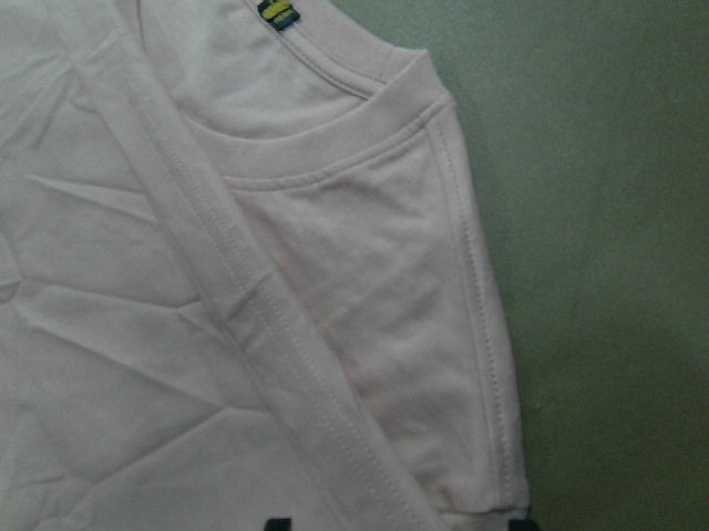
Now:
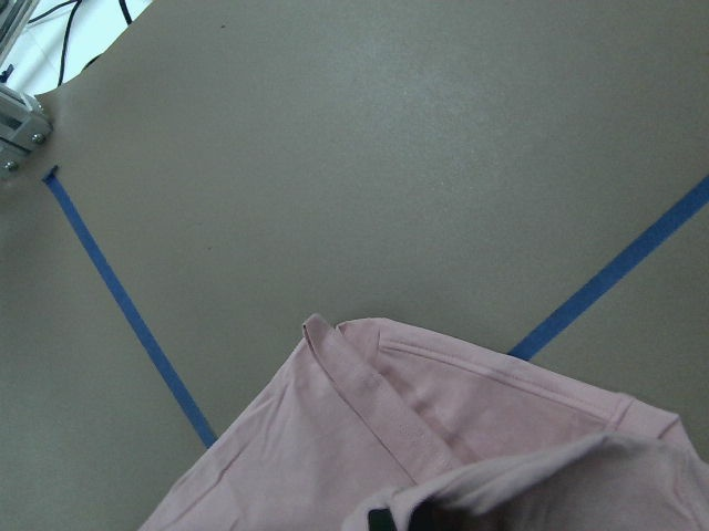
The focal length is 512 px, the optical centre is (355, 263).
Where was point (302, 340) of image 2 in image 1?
out of view
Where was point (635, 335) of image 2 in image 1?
out of view
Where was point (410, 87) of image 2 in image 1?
out of view
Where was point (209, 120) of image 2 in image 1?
out of view
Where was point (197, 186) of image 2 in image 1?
out of view
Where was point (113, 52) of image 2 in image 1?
out of view
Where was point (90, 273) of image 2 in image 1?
out of view
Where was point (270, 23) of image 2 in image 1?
out of view
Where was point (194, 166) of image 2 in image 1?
out of view
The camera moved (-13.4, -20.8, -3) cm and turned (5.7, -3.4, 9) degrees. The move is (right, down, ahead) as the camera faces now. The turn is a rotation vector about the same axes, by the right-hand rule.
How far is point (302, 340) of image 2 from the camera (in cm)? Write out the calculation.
Same point in image 1: out of view, so can't triangulate
Depth ≈ 31.4 cm
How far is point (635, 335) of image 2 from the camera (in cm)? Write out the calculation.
Same point in image 1: out of view, so can't triangulate
Depth ≈ 25.7 cm
